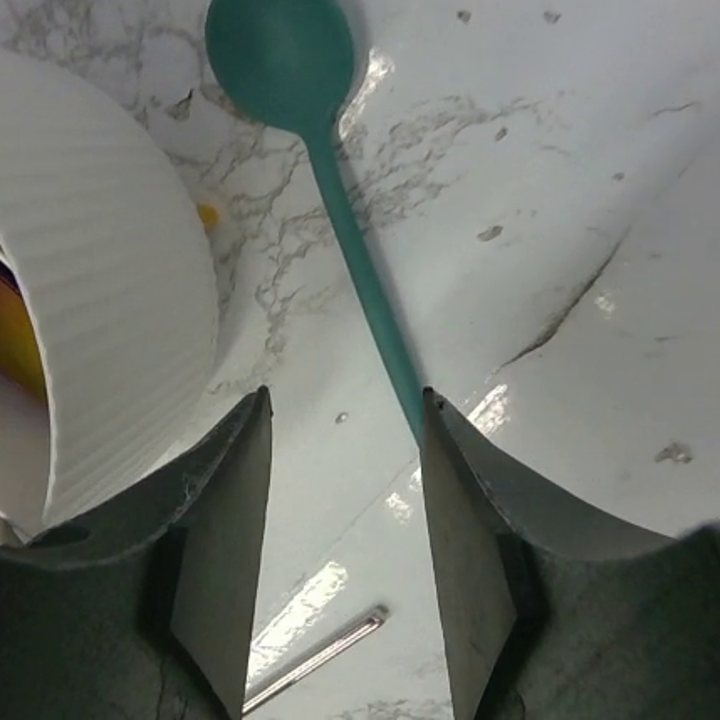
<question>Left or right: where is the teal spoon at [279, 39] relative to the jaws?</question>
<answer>left</answer>
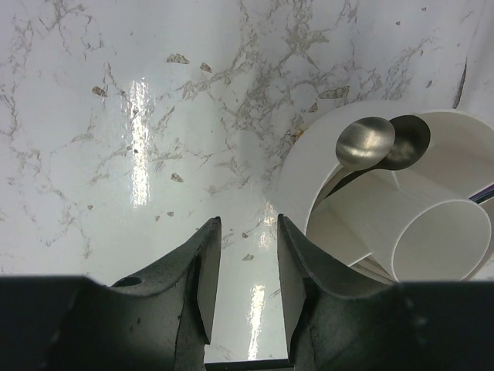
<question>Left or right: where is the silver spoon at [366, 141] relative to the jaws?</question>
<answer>right</answer>
